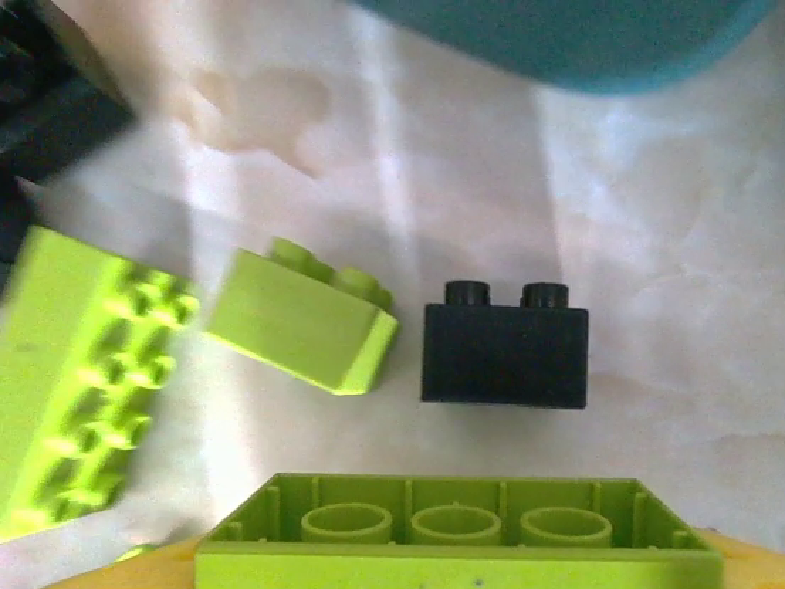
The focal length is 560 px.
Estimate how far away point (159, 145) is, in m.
0.15
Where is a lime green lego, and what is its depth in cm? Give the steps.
Position in the image: (337, 578)
Opposite edges: (196, 577), (721, 577)
Apparent span = 721 - 196 = 525 px
Actual span ≈ 6.0 cm
Distance = focal length · actual span / apparent span = 560 · 6.0 / 525 = 6.4 cm
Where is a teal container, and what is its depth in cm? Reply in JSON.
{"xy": [589, 46], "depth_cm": 13.5}
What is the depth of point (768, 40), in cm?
13.7
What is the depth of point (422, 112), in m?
0.14
